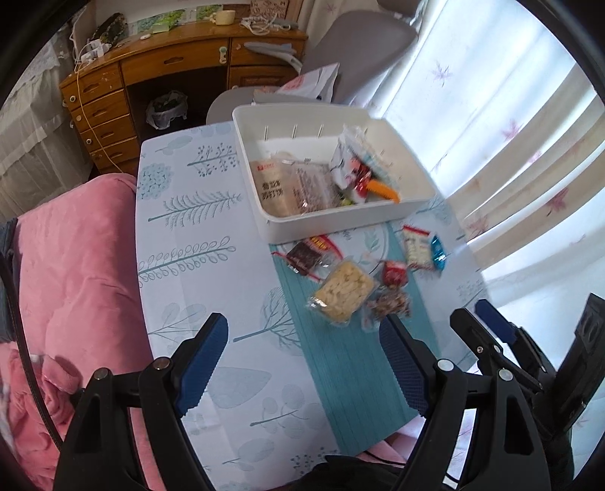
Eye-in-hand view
Which one is closer to the lens, the spot at pixel <313, 307> or the spot at pixel <465, 228>, in this image?
The spot at pixel <313, 307>.
From where this photo was taken, how far away is the spot at pixel <379, 122>?
About 17.0 inches.
Kindly provide the distance between the spot at pixel <379, 122> and the spot at pixel <385, 212>.
About 9.5 inches.
Find the distance between the spot at pixel <385, 212> and the camera.
About 13.9 inches.
Give me the range from the camera to the spot at pixel <191, 419>.
About 8.9 inches.
What depth does the camera see the spot at pixel <383, 205> at?
About 12.4 inches.
What's the as-the-crow-flies distance from the spot at pixel <321, 197> to the spot at pixel <465, 228>?
About 15.5 inches.
Along the viewing direction, how far away is the spot at pixel <321, 197>?
About 12.8 inches.
